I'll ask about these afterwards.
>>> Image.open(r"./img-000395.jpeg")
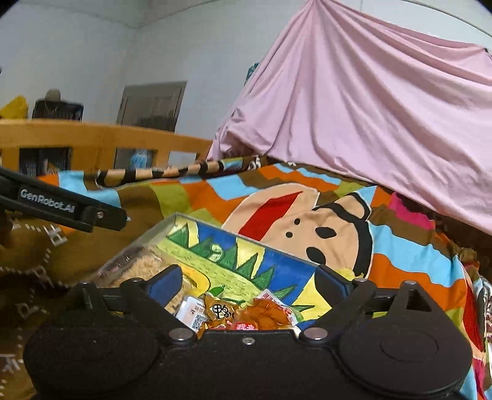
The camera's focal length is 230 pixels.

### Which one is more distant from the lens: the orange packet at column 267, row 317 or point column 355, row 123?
Point column 355, row 123 is further.

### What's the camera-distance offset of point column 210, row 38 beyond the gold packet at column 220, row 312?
Roughly 95.1cm farther from the camera.

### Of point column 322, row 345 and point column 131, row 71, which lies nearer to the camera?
Point column 322, row 345 is in front.

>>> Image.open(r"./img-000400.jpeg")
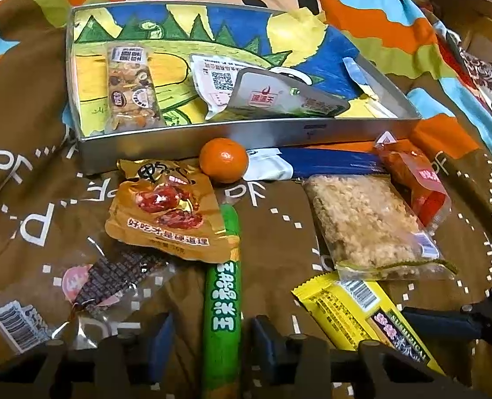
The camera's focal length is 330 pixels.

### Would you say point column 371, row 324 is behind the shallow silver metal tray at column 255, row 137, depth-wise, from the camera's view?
No.

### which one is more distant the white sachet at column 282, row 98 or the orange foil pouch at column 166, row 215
Farther: the white sachet

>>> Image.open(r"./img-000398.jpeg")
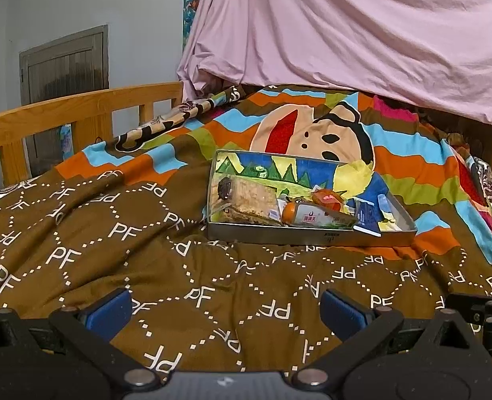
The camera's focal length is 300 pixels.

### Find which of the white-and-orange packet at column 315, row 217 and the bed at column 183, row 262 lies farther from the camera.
The white-and-orange packet is more distant.

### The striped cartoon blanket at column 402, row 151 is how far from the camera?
Roughly 68.5cm from the viewpoint.

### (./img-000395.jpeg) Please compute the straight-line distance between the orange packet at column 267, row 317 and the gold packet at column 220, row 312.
I get 5.8cm.

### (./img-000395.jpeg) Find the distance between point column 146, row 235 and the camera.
33.6cm, roughly.

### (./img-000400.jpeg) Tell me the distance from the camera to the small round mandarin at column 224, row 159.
22.6cm, roughly.

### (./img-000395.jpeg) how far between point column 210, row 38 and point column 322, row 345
About 168.8cm apart.

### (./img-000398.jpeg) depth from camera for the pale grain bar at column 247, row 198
Roughly 45.1cm.

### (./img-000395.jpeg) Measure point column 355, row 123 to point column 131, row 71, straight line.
Straight line: 208.0cm.

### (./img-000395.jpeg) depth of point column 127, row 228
Point column 127, row 228 sits about 32.2cm away.

